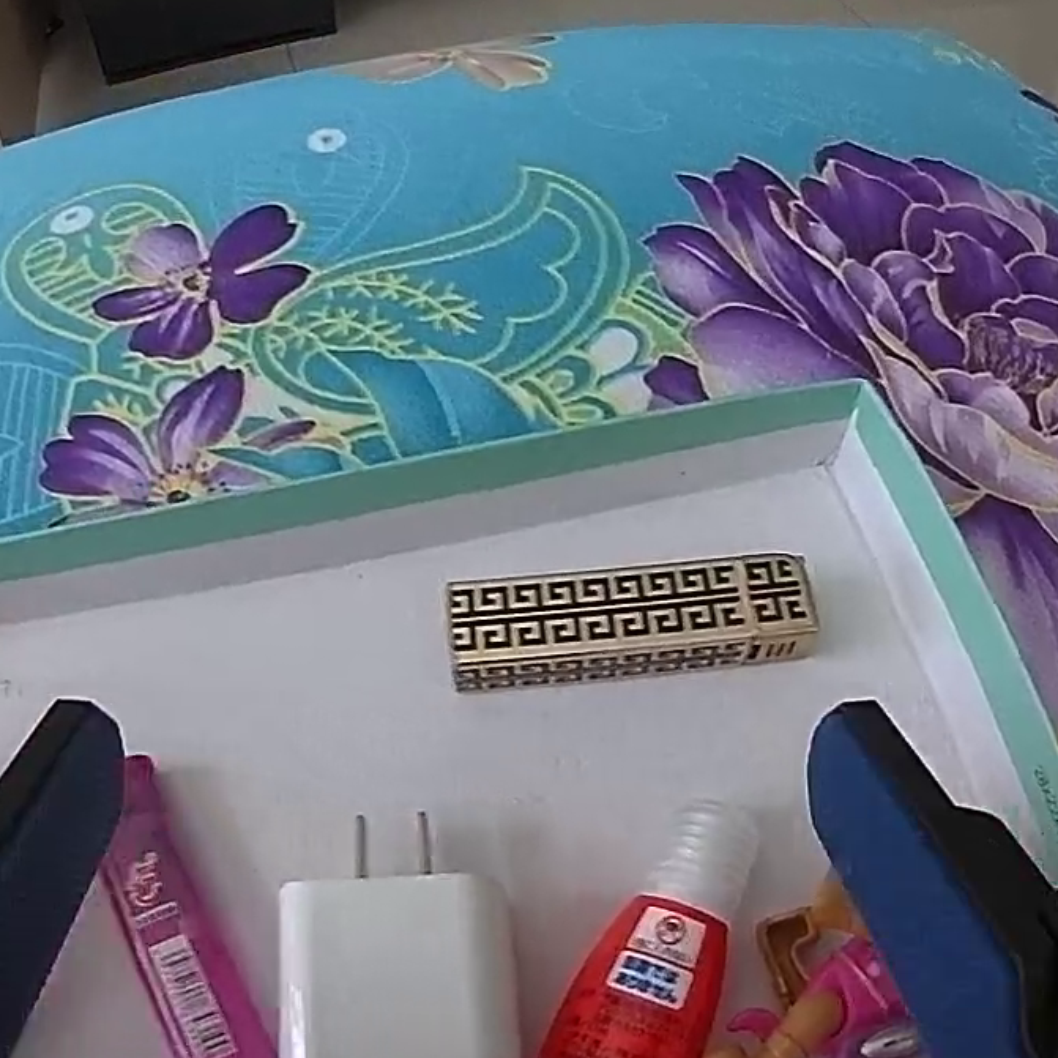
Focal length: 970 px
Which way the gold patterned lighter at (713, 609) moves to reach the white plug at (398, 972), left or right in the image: left.
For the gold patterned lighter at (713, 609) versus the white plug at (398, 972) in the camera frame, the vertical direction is up.
